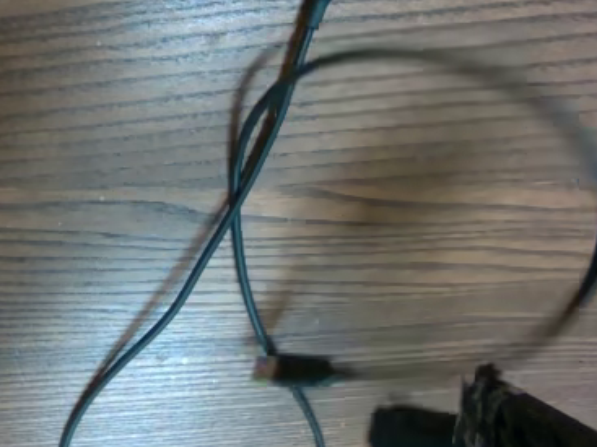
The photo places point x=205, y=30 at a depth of 18.6 cm.
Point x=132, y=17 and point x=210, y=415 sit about 18.5 cm from each other.
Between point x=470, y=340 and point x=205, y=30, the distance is 20.6 cm.
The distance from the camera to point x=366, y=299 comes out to 25.8 cm.
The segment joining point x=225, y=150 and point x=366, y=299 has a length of 10.3 cm.
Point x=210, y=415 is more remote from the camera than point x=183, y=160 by 5.4 cm.
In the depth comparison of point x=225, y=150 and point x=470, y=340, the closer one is point x=225, y=150.
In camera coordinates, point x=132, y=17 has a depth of 17.6 cm.
